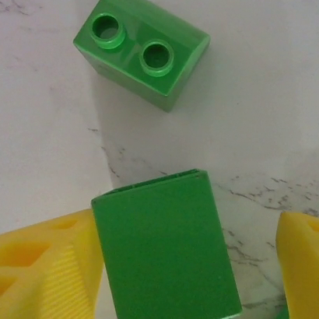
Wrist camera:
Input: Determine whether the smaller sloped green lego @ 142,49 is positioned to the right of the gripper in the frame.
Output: No
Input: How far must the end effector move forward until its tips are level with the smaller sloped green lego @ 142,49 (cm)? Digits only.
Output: 1.4
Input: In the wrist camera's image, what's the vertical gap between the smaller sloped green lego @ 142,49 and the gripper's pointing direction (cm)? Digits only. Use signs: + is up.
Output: 5.1
